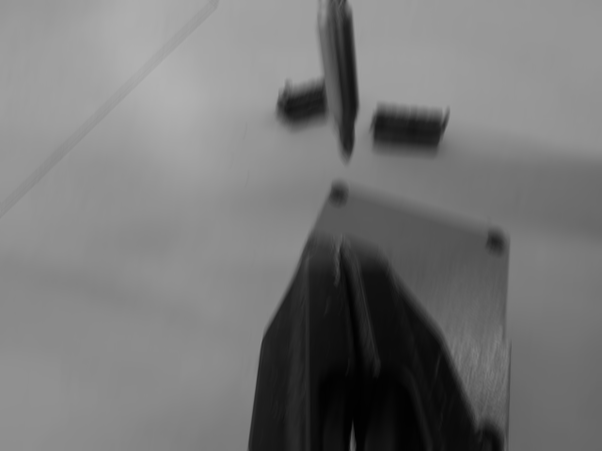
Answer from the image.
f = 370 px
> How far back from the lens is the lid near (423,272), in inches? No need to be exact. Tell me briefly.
The lid near (423,272) is at a depth of 5 inches.
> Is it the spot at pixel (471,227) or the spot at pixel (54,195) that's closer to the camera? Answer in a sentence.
From the camera's viewpoint, the closer of the spot at pixel (471,227) and the spot at pixel (54,195) is the spot at pixel (471,227).
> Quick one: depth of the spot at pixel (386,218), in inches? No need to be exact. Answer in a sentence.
The spot at pixel (386,218) lies at roughly 5 inches from the camera.
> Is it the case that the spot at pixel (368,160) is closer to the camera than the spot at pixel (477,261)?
no
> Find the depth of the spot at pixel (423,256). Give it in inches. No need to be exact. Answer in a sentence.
Looking through the camera, the spot at pixel (423,256) is about 5 inches away.
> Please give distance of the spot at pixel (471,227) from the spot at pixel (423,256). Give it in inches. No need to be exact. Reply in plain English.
Straight-line distance, the spot at pixel (471,227) to the spot at pixel (423,256): 1 inch.
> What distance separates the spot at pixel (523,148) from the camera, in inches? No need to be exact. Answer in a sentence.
The scene depth at the spot at pixel (523,148) is 9 inches.
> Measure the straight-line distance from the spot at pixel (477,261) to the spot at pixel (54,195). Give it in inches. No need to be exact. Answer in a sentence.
The real-world distance between the spot at pixel (477,261) and the spot at pixel (54,195) is approximately 8 inches.
